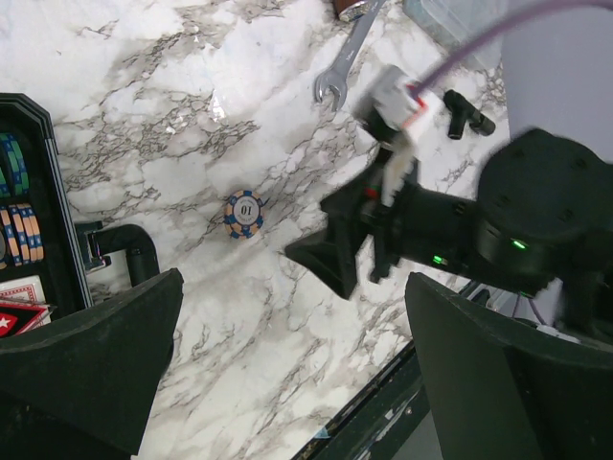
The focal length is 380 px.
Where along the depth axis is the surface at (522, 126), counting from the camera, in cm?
Maybe 72.8 cm.
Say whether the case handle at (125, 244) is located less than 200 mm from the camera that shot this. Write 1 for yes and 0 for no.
0
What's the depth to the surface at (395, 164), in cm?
Close to 24.7 cm.
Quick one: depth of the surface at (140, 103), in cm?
Its depth is about 31.2 cm.
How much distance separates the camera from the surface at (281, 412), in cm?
The surface at (281, 412) sits about 43.6 cm away.
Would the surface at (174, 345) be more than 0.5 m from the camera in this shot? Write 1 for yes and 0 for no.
0
